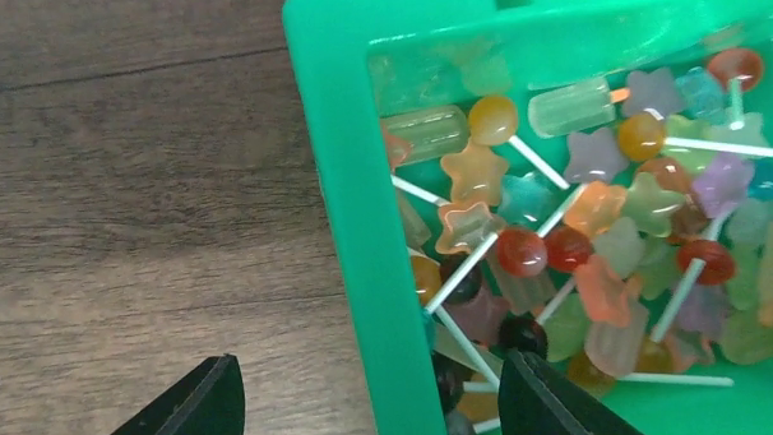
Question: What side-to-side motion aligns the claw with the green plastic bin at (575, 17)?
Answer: right 3.3 centimetres

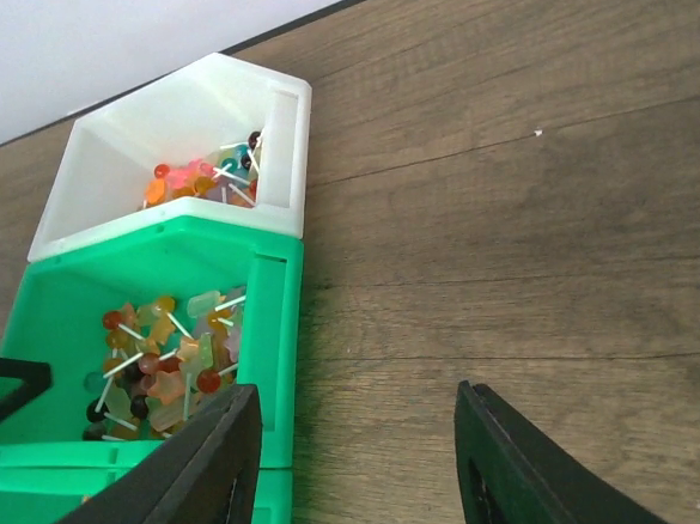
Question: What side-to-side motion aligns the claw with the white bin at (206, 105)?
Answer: left 10.8 centimetres

